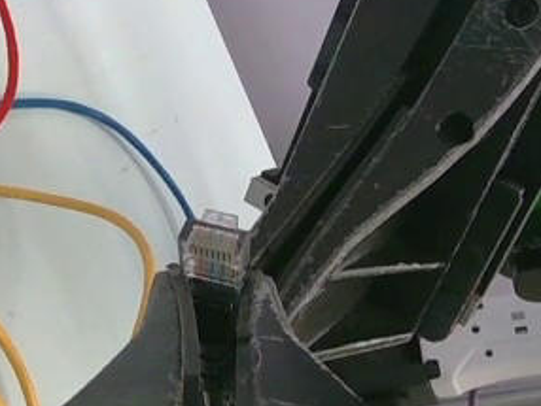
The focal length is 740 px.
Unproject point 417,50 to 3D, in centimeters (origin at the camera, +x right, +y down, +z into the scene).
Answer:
(3.7, -3.9, 19.0)

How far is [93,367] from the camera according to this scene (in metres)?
0.437

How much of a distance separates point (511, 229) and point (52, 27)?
14.75 inches

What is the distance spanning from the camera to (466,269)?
209 mm

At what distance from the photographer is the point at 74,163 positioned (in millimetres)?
474

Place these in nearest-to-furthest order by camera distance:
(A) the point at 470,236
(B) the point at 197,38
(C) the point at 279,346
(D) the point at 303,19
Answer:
(C) the point at 279,346 < (A) the point at 470,236 < (B) the point at 197,38 < (D) the point at 303,19

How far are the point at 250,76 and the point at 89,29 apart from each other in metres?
0.312

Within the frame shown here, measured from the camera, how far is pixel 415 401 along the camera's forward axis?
518mm

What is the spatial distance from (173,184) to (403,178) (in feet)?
1.309

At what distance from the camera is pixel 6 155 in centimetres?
41.8

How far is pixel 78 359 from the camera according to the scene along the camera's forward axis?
426mm

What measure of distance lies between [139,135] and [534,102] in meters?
0.393

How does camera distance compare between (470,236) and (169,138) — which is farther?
(169,138)

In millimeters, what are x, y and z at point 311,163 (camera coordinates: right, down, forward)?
(10, -10, 179)

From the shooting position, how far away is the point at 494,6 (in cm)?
18.6

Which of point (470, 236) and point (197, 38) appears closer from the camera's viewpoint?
point (470, 236)

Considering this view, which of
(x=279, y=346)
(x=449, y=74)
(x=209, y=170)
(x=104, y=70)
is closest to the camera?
(x=279, y=346)

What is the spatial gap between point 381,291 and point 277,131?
64.5cm

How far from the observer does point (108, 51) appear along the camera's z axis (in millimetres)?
551

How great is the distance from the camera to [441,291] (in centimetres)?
21.0

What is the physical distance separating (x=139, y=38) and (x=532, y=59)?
460mm

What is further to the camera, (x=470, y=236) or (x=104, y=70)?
(x=104, y=70)

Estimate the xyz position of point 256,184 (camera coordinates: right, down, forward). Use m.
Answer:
(-0.005, -0.006, 0.253)
